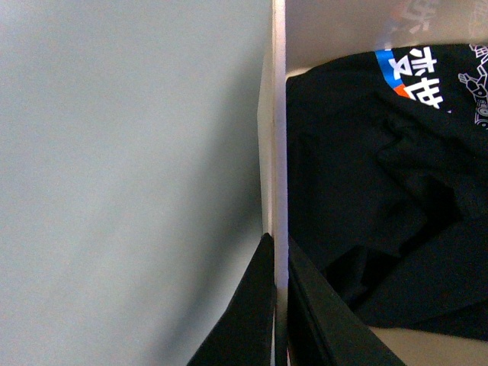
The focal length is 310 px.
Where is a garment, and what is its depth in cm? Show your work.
Pixel: (389, 123)
Edge pixels: (387, 49), (387, 325)
Size in pixels = 325 − 49 = 276 px
True size ≈ 23.9 cm
Distance = focal length × true size / size in pixels = 310 × 23.9 / 276 = 26.8 cm
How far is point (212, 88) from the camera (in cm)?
34.9
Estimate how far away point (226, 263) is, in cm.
33.9
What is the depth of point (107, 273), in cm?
33.6
